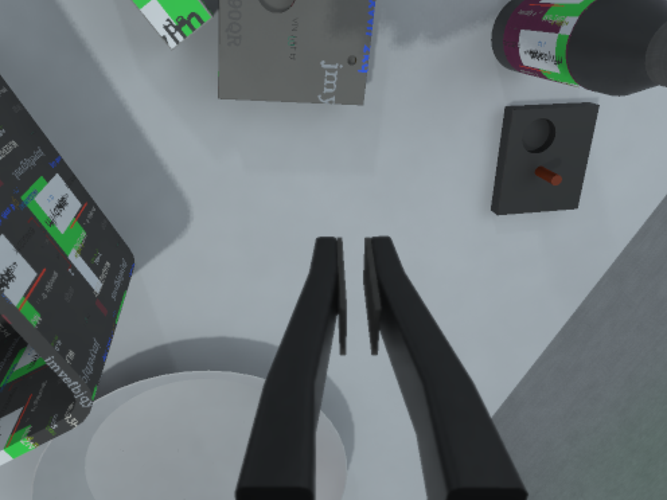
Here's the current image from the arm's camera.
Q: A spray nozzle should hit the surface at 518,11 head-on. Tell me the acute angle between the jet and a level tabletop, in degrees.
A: 0
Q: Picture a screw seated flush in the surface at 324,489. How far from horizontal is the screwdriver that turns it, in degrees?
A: 47
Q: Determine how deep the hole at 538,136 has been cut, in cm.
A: 0.7
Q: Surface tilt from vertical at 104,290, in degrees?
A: 0
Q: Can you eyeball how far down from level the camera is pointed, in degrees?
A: 60
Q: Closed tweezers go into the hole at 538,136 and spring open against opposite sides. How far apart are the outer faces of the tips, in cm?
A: 2.4
